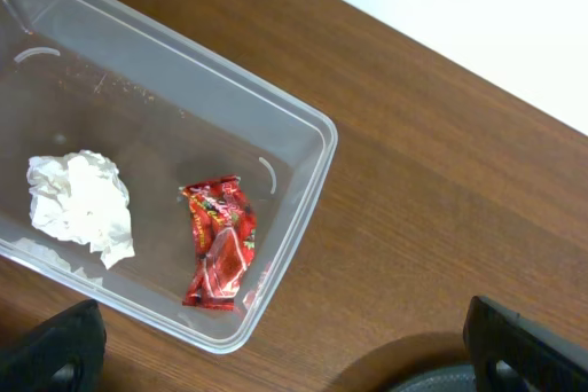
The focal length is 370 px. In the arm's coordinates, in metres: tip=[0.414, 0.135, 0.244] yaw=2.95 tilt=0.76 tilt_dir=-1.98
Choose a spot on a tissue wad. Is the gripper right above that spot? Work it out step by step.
Tissue wad: at (78, 191)
Spot straight below the gripper: (233, 300)
Gap right in the picture ≈ -0.122 m
Gap up in the picture ≈ 0.078 m
Picture right, in the arm's axes = (cos(yaw), sin(yaw)) = (cos(2.95), sin(2.95)) = (-0.982, 0.190)
Picture up, in the arm's axes = (-sin(yaw), cos(yaw)) = (-0.190, -0.982)
Move = gap right × picture right + gap up × picture up = -0.122 × (-0.982, 0.190) + 0.078 × (-0.190, -0.982) = (0.105, -0.100) m
New position = tip + move = (0.414, 0.135) + (0.105, -0.100) = (0.519, 0.035) m
Length of the move = √(0.105² + (-0.100)²) = 0.145 m
Lined up (within 0.02 m)? 0.145 ≥ 0.02, so no
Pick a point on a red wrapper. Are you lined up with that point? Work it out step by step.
Red wrapper: at (221, 213)
Spot straight below the gripper: (233, 300)
Gap right in the picture ≈ -0.014 m
Gap up in the picture ≈ 0.072 m
Picture right, in the arm's axes = (cos(yaw), sin(yaw)) = (cos(2.95), sin(2.95)) = (-0.982, 0.190)
Picture up, in the arm's axes = (-sin(yaw), cos(yaw)) = (-0.190, -0.982)
Move = gap right × picture right + gap up × picture up = -0.014 × (-0.982, 0.190) + 0.072 × (-0.190, -0.982) = (0.000, -0.073) m
New position = tip + move = (0.414, 0.135) + (0.000, -0.073) = (0.414, 0.062) m
Length of the move = √(0.000² + (-0.073)²) = 0.073 m
Lined up (within 0.02 m)? 0.073 ≥ 0.02, so no
